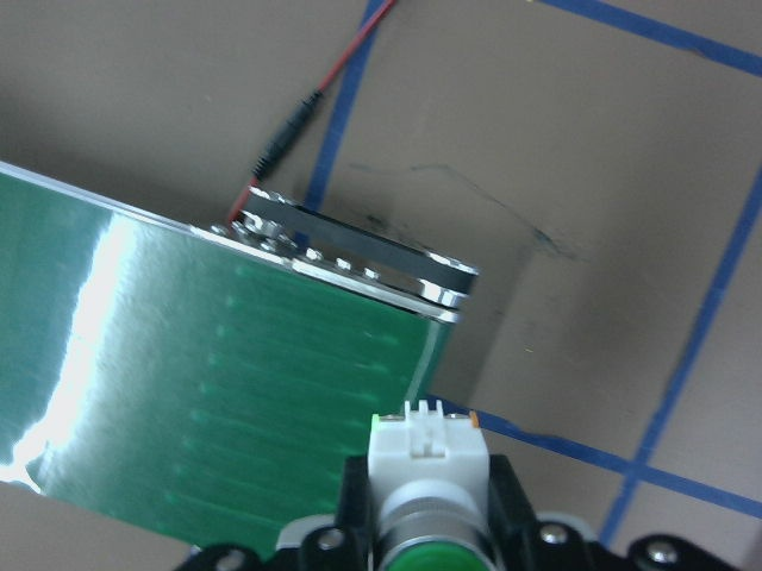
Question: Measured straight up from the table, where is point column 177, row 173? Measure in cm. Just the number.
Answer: 0.0

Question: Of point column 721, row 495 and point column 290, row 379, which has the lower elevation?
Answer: point column 721, row 495

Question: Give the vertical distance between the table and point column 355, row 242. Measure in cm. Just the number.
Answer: 5.5

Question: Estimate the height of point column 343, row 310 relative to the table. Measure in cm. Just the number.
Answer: 6.6

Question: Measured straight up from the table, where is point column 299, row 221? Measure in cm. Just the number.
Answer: 4.7

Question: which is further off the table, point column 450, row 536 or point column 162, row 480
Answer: point column 450, row 536

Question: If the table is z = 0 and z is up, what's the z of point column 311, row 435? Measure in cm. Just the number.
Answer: 6.5

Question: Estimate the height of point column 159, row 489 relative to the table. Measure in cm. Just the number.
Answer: 6.7

